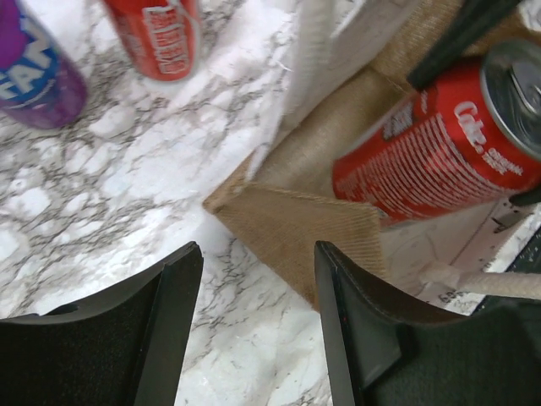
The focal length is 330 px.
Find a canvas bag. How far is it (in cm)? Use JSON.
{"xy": [273, 194], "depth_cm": 15.0}
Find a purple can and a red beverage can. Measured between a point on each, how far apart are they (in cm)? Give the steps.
Purple can: pixel (42, 85), depth ~ 21.0 cm
Red beverage can: pixel (158, 31), depth ~ 21.0 cm
Difference across the image ~ 8.2 cm
Depth difference = 21.0 - 21.0 = 0.0 cm
Straight-line distance = sqrt(difference across the image**2 + depth difference**2) = sqrt(8.2**2 + 0.0**2) = 8.2 cm
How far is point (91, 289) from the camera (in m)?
0.269
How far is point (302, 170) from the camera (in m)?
0.308
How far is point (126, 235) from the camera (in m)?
0.277
